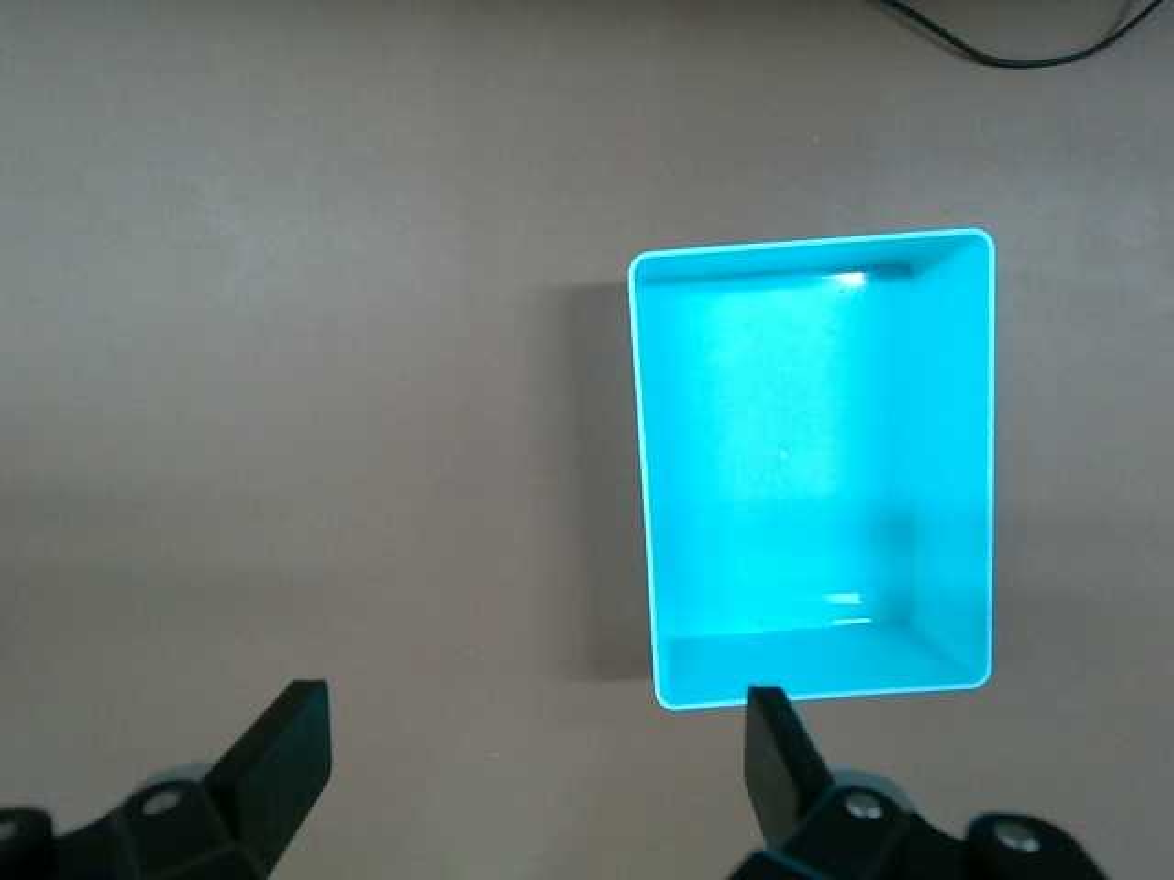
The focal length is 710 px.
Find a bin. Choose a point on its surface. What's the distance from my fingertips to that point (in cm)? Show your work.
Where the fingertips would meet: at (544, 701), depth ≈ 16.4 cm
Bin: at (954, 461), depth ≈ 50.8 cm
Forward = object depth − fingertip depth = 50.8 − 16.4 = 34.4 cm
Right of the fingertips ≈ 27.2 cm
Down from the fingertips ≈ -4.7 cm
Distance = √(forward² + right² + down²) = √(34.4² + 27.2² + (-4.7)²) = 44.1 cm
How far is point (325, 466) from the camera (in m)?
0.586
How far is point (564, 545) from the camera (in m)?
0.595
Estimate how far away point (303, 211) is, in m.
0.559
